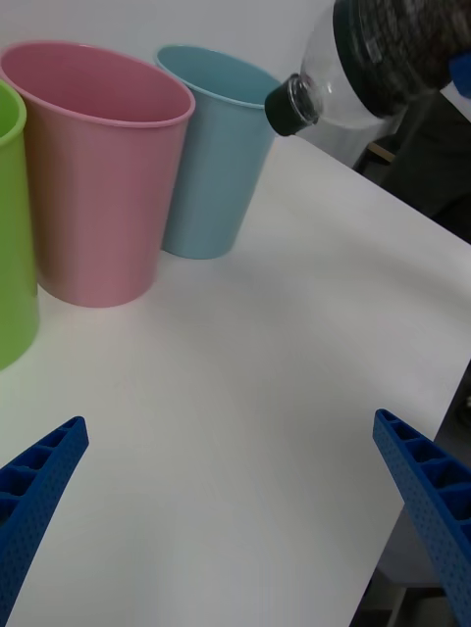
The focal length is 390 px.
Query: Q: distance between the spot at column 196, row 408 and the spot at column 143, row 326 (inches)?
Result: Just about 4.3 inches.
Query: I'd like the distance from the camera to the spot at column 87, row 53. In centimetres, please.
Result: The camera is 35.6 centimetres from the spot at column 87, row 53.
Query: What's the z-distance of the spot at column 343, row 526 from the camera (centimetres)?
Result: It's about 34.7 centimetres away.
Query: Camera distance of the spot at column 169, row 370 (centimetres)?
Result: The depth is 38.9 centimetres.
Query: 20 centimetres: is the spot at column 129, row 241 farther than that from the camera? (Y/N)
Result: Y
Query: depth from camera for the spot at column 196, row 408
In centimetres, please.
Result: Maybe 37.0 centimetres.
